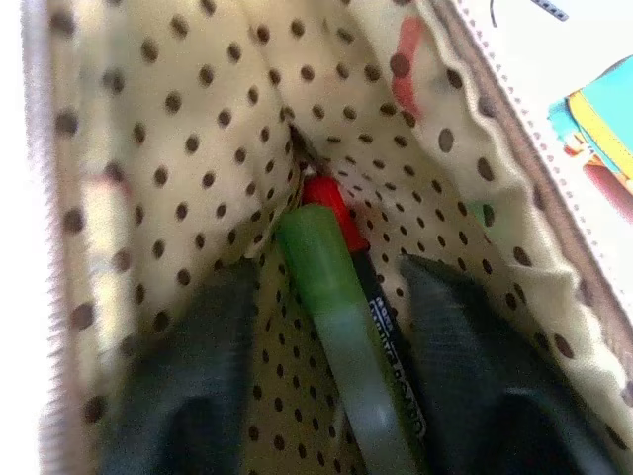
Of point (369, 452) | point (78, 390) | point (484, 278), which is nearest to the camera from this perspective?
point (78, 390)

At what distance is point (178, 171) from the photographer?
2.97 inches

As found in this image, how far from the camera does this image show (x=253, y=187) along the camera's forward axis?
3.98 inches

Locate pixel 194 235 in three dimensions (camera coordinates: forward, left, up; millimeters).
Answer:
(82, 25, 0)

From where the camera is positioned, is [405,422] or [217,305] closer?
[217,305]

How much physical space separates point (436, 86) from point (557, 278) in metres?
0.04

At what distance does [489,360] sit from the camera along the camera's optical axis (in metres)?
0.06

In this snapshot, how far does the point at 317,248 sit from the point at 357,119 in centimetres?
4.2

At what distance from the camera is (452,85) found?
2.47 inches

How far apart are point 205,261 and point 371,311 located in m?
0.06

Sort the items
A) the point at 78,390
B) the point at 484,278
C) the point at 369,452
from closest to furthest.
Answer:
the point at 78,390, the point at 484,278, the point at 369,452

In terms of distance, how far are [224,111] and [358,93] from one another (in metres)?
0.03

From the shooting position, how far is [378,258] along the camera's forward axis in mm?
130

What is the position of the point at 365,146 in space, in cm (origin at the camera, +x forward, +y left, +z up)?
(10.3, -1.4, 2.4)

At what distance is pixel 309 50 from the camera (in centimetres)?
8.7

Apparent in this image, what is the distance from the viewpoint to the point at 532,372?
0.06m

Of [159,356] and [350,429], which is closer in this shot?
[159,356]

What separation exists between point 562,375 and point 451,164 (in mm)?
38

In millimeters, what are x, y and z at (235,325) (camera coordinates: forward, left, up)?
(68, 13, -15)

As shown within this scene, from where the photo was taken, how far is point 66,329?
53 millimetres

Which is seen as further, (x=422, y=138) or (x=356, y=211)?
(x=356, y=211)

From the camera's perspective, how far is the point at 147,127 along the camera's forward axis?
68 millimetres
